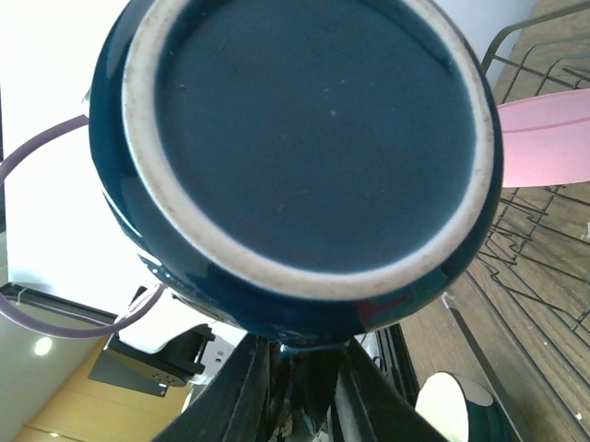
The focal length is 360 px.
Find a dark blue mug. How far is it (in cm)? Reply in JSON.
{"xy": [298, 152], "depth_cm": 6.5}
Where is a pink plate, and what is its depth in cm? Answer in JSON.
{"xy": [546, 129], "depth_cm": 23.5}
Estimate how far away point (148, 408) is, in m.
3.81
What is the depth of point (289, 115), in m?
0.07
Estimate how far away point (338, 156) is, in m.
0.07
